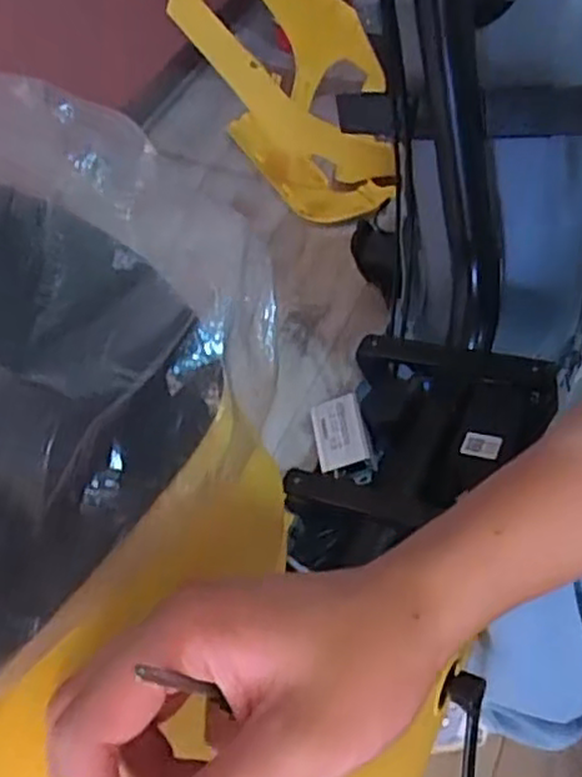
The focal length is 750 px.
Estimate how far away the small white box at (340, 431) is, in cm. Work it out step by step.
Opposite edges: (331, 398), (359, 483)
Actual size ≈ 9.2 cm
Apparent size = sqrt((359 - 331)^2 + (483 - 398)^2) = 89 px
Depth = focal length * actual size / apparent size = 750 * 9.2 / 89 = 77.5 cm
